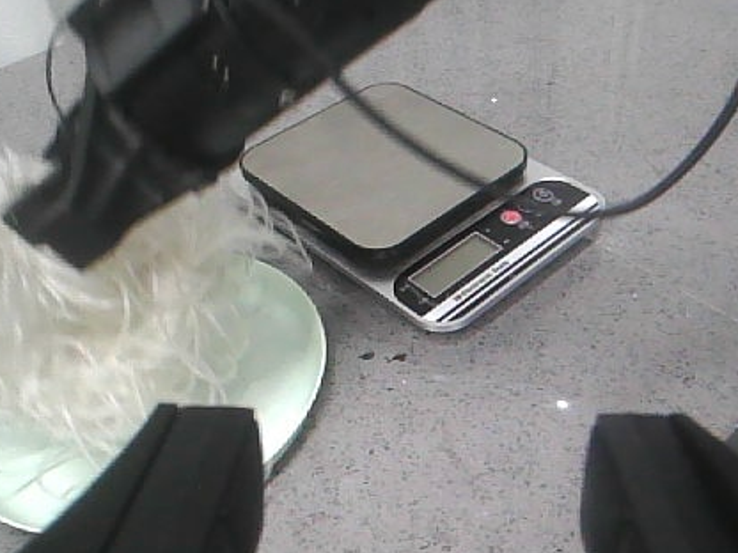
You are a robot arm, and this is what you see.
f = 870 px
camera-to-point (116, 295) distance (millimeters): 384
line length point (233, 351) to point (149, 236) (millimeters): 73
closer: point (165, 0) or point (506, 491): point (165, 0)
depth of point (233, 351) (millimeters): 427
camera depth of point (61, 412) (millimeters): 395
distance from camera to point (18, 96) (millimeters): 716
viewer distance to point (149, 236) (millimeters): 389
